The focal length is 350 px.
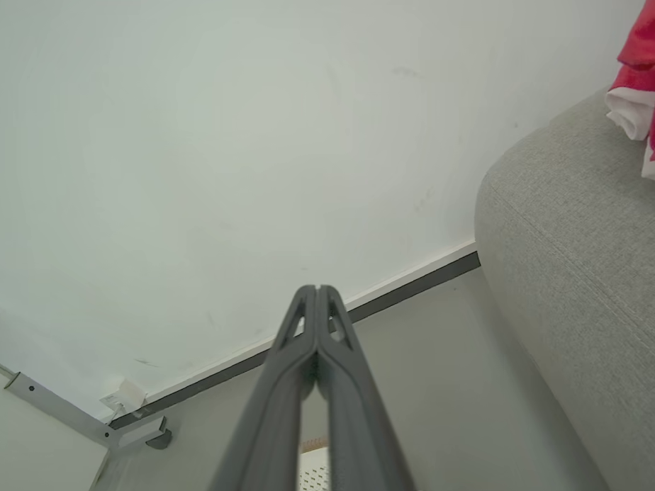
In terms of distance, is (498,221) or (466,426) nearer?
(498,221)

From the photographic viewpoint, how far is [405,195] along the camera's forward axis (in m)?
0.672

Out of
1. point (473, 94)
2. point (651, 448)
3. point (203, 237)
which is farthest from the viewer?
point (203, 237)

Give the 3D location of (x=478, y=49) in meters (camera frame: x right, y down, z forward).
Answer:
(0.232, -0.302, 0.552)

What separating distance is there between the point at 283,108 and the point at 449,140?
292mm

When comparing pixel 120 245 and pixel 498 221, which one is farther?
pixel 120 245

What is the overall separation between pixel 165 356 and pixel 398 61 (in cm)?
87.2

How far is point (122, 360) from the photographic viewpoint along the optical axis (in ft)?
2.962

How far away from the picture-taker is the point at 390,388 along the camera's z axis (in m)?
0.642

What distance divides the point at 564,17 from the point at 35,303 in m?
1.208

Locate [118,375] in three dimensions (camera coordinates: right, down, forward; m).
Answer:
(-0.601, 0.370, 0.933)

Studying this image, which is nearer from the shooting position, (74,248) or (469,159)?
(469,159)

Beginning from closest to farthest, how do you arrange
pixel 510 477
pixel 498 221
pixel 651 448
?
pixel 651 448 < pixel 498 221 < pixel 510 477

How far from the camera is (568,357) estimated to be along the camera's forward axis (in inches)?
10.05

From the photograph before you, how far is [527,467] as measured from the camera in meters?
0.428

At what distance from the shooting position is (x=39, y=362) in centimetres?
90.8

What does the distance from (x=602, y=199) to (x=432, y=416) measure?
441mm

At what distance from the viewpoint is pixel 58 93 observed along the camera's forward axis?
0.577 metres

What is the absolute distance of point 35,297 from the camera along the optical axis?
794mm

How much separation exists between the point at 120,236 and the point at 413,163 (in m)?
0.612

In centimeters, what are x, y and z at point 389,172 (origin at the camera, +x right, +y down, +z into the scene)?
(11.3, -13.4, 65.0)

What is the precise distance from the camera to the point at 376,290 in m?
0.780

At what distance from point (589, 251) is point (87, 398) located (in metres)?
1.277
